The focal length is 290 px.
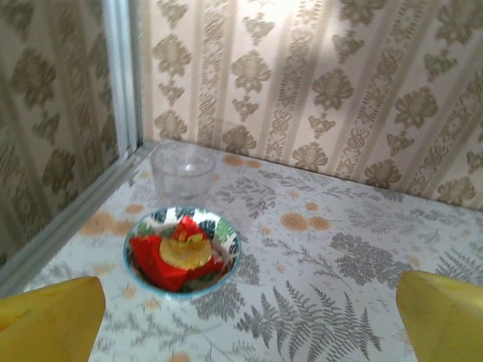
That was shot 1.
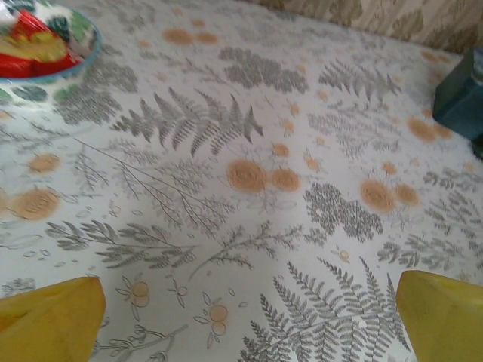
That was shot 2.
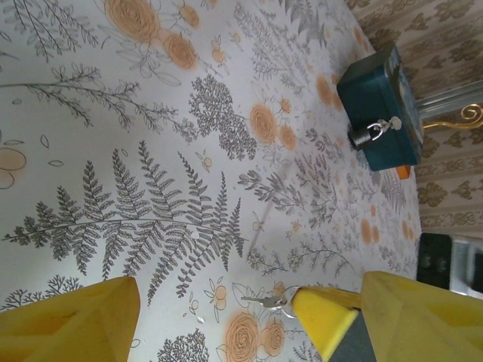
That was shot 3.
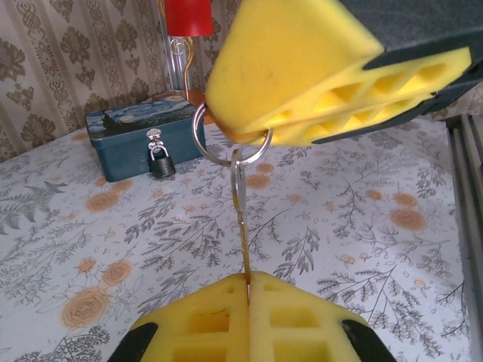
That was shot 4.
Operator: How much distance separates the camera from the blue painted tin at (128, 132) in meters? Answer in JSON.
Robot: {"value_m": 0.425}
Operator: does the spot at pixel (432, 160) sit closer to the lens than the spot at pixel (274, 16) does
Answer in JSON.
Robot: {"value": false}
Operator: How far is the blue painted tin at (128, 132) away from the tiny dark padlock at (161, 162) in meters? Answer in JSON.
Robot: {"value_m": 0.064}
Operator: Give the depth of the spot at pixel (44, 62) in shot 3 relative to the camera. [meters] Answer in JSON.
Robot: {"value_m": 0.157}
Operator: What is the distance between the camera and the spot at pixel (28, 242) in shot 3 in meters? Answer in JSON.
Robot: {"value_m": 0.139}
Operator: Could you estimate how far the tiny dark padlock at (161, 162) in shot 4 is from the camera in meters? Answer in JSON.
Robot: {"value_m": 0.445}
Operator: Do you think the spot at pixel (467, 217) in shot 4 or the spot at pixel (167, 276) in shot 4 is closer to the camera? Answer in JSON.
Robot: {"value": "spot at pixel (167, 276) in shot 4"}
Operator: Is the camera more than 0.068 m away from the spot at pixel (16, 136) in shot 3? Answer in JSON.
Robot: {"value": true}
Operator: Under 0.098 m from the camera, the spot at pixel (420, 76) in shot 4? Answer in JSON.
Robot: {"value": true}
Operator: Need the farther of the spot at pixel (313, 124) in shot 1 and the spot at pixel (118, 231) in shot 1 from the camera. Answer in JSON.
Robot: {"value": "spot at pixel (313, 124) in shot 1"}
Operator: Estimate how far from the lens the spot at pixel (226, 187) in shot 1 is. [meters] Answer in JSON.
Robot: {"value_m": 0.494}
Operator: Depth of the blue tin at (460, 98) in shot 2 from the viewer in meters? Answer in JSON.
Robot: {"value_m": 0.408}
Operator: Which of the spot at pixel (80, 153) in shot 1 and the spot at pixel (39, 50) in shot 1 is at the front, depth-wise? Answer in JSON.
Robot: {"value": "spot at pixel (39, 50) in shot 1"}
